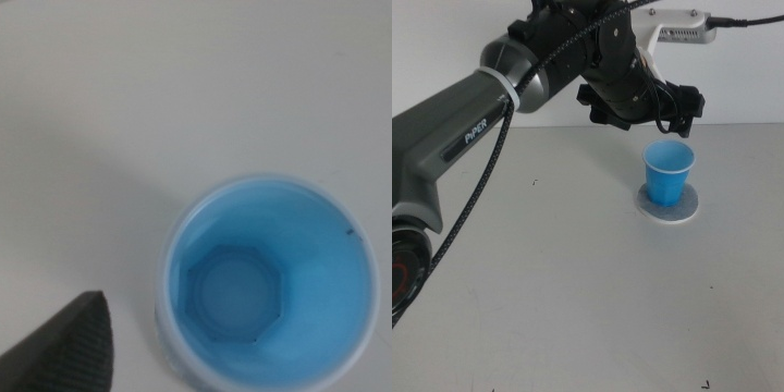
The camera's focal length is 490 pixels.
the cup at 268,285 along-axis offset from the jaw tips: 10.0 centimeters
